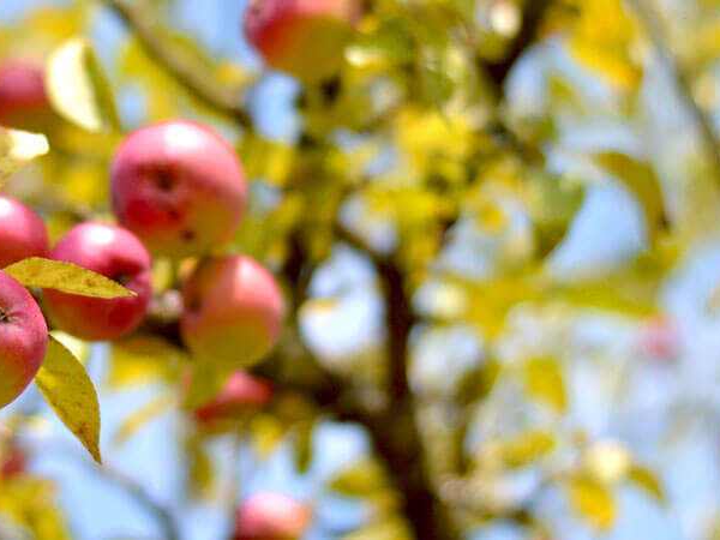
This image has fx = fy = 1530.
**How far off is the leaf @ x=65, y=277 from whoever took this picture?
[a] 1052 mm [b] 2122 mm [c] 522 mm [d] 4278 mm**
[c]

